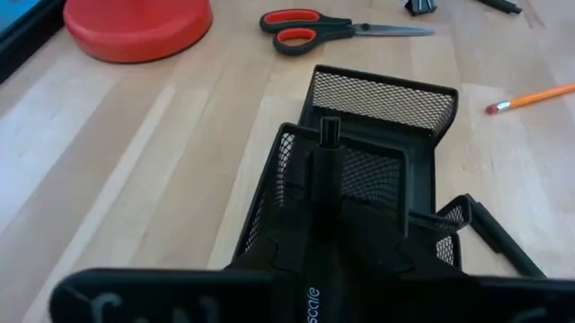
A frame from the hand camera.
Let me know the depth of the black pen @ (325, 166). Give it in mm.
96 mm.
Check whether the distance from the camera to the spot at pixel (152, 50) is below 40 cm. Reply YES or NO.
YES.
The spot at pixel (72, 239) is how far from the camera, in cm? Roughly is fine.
19 cm.
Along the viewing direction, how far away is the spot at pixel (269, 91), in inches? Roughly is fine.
11 in.
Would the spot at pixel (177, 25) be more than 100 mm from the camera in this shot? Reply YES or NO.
YES.
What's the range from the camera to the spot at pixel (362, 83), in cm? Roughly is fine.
22 cm.
